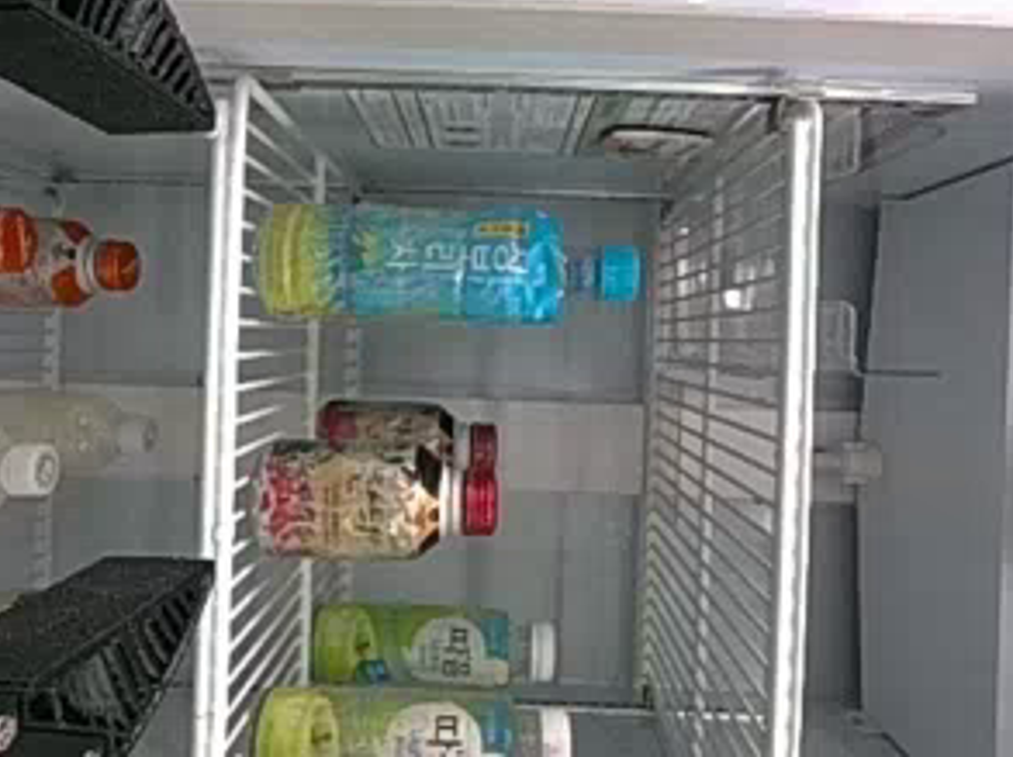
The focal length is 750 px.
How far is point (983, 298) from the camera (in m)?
0.531
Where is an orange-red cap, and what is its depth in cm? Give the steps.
Position in the image: (5, 233)
Edges: (5, 209), (5, 271)
Size in pixels = 271 - 209 = 62 px
Actual size ≈ 3.5 cm
Depth = focal length × actual size / size in pixels = 750 × 3.5 / 62 = 42.3 cm
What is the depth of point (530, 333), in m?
0.709
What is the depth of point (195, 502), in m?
0.701
